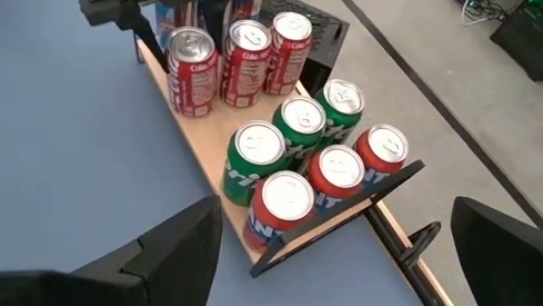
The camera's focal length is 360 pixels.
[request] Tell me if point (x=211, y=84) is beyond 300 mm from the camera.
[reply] Yes
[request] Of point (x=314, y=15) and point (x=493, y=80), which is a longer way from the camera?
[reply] Point (x=493, y=80)
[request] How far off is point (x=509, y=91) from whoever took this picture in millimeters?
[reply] About 2127 mm
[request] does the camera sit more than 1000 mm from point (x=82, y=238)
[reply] No
